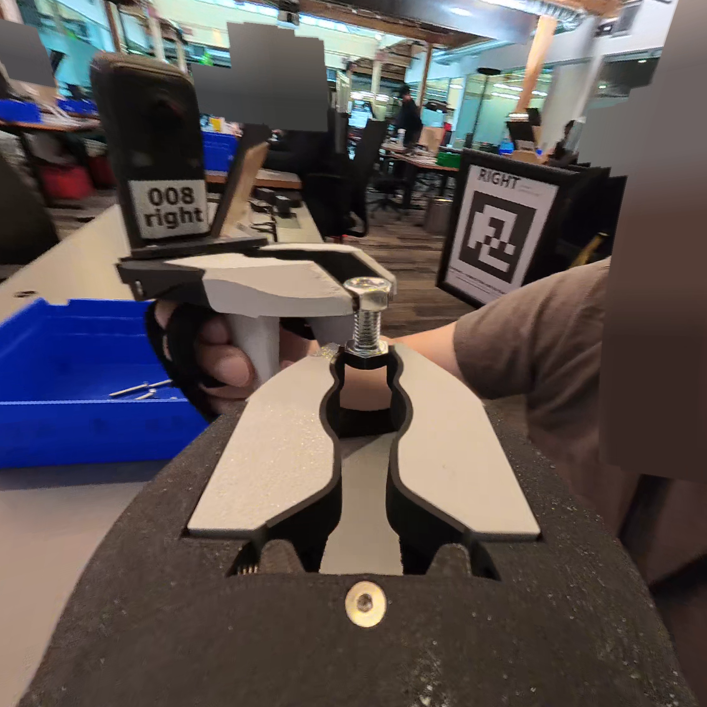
<question>Could you check if the spot at (431, 688) is closer to the camera than 3 inches?
A. No B. Yes</question>
<answer>B.</answer>
<question>Can you tell if the grey table at (34, 553) is more than 4.8 inches away from the camera?
A. Yes B. No</question>
<answer>A.</answer>
<question>What is the depth value of the spot at (587, 183)?
A. 117.0 inches B. 56.4 inches C. 27.1 inches D. 242.9 inches</question>
<answer>B.</answer>
<question>the silver hex bolt at (367, 325) vs the blue bin at (55, 423), which is further away
A. the blue bin B. the silver hex bolt</question>
<answer>A.</answer>
<question>Which is closest to the camera between the spot at (470, 10) and the spot at (179, 417)?
A. the spot at (470, 10) B. the spot at (179, 417)</question>
<answer>B.</answer>
